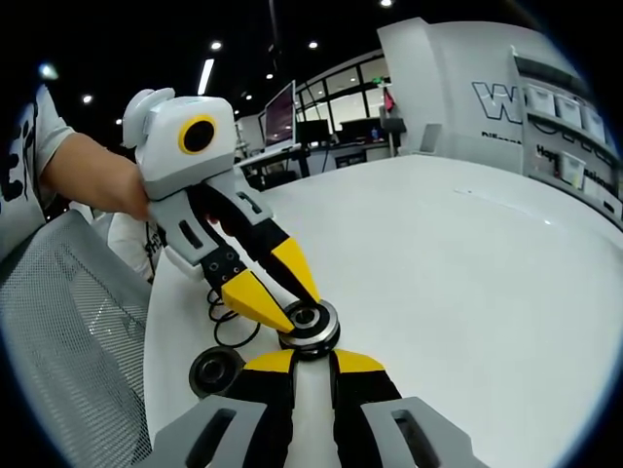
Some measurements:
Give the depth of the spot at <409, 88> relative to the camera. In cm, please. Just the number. 168
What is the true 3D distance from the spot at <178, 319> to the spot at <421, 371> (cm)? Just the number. 22
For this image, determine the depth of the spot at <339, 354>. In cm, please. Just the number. 10
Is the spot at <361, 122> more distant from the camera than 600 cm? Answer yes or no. No.
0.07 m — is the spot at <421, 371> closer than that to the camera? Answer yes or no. No.
